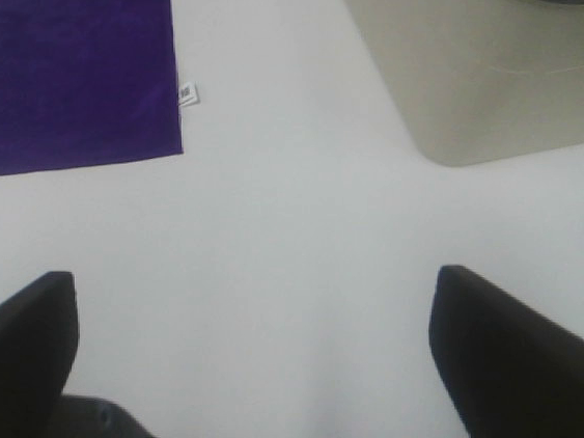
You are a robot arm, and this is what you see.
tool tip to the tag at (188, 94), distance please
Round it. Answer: Distance is 15 in.
